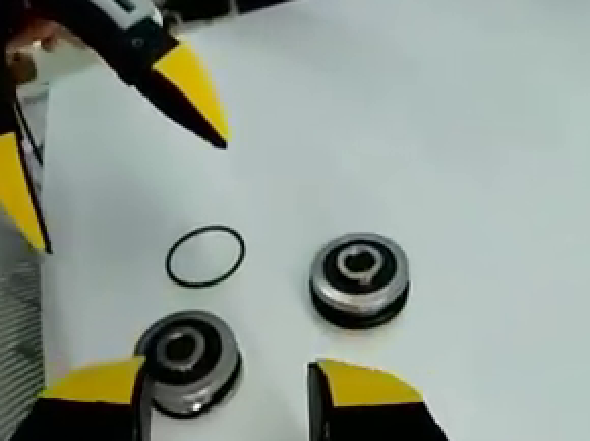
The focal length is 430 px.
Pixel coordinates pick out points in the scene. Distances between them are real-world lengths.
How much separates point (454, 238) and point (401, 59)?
9.32 inches

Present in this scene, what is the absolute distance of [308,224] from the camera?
0.23m

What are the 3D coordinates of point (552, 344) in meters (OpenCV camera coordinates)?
(0.109, 0.056, 0.153)

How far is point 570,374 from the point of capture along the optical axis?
0.14 m

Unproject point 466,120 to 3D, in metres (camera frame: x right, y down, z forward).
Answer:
(0.125, -0.066, 0.286)

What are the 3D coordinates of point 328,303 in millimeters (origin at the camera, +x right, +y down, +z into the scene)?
(14, 34, 173)

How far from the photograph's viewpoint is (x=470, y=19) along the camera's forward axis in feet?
1.49

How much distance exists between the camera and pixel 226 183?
26.5 cm

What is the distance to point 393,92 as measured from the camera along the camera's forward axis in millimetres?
330

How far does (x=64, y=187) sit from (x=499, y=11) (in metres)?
0.54

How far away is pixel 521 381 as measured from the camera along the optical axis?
14.5 centimetres

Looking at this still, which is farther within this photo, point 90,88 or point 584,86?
point 90,88

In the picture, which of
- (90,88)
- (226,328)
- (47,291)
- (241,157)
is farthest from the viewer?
(90,88)

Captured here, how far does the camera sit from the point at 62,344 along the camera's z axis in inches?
7.14

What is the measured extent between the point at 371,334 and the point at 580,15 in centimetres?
55.0

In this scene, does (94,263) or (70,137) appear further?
(70,137)

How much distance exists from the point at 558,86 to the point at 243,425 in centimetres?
34.5

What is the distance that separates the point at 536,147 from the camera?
25.2 centimetres

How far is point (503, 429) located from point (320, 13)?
1.770 ft

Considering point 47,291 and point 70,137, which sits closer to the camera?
point 47,291

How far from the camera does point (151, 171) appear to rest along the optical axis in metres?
0.29

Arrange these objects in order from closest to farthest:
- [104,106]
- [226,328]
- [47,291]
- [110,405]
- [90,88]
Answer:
[110,405]
[226,328]
[47,291]
[104,106]
[90,88]
